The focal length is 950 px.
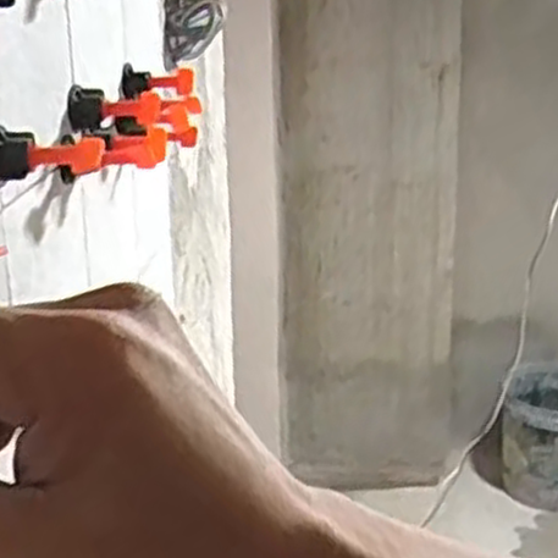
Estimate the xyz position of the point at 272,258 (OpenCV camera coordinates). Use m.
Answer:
(-0.017, -0.060, 2.697)

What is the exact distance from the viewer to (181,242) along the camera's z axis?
1.233 m

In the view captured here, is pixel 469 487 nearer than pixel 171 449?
No

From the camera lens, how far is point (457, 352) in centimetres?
287.6

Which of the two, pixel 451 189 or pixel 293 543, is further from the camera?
pixel 451 189

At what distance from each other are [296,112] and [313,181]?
0.693 ft

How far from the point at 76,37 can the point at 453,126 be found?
85.35 inches

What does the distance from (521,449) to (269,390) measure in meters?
0.771

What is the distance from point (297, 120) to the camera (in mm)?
2727

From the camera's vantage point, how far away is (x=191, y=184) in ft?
4.147

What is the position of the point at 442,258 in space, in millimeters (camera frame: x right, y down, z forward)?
(490, -63, 2846)

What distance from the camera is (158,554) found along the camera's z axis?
21.8 centimetres

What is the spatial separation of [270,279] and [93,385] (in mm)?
2509

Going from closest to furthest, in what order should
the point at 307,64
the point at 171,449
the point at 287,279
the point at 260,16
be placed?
the point at 171,449, the point at 260,16, the point at 307,64, the point at 287,279

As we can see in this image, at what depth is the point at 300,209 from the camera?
285.2 centimetres

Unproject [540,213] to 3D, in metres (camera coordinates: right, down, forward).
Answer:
(0.741, -0.187, 2.681)

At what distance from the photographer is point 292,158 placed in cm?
277.6

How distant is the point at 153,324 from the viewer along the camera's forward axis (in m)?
0.230

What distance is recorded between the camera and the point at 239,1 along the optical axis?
2366mm

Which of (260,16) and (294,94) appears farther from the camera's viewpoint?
(294,94)

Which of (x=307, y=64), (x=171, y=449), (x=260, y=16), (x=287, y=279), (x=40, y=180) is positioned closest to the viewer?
(x=171, y=449)

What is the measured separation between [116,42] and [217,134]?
69.8cm

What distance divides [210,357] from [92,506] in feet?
4.315
